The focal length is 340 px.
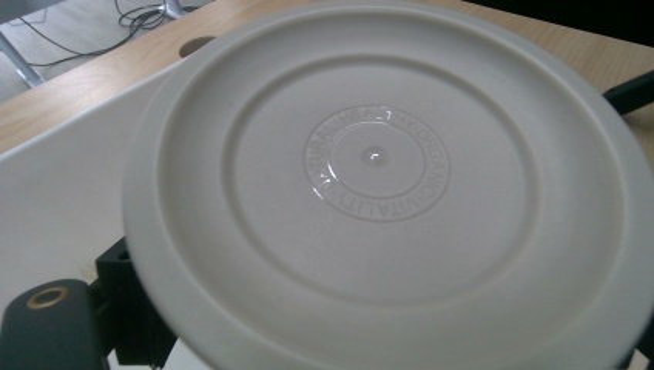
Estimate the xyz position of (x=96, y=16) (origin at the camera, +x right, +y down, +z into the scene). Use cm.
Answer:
(-116.9, -86.0, 169.0)

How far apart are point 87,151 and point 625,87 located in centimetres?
35.3

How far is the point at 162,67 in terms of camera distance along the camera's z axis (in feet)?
1.122

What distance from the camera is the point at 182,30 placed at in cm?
38.8

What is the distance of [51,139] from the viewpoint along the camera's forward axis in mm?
143

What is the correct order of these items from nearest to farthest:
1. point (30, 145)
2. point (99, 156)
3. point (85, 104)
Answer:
point (30, 145) → point (99, 156) → point (85, 104)

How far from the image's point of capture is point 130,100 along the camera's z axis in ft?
0.525

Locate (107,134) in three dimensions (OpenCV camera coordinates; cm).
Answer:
(-10.4, -2.4, 15.8)

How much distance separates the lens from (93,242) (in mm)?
175

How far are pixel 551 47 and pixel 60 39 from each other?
1.967 metres

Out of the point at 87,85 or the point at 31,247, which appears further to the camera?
the point at 87,85

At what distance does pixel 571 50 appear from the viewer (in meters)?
0.324

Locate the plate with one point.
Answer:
(377, 185)

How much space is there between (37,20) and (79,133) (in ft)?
7.060

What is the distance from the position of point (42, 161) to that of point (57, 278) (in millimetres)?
65

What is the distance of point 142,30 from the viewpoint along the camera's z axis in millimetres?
1603

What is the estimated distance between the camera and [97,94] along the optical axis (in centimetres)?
31.7

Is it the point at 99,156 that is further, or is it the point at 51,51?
the point at 51,51
